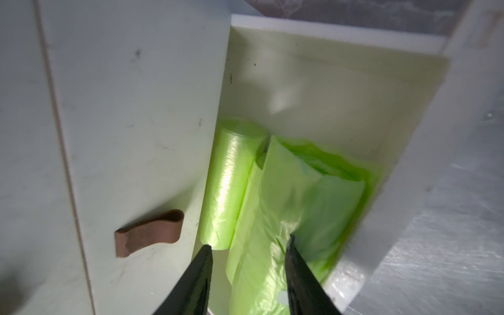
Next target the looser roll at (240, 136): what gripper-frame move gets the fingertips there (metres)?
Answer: left 0.006, up 0.038, forward 0.069
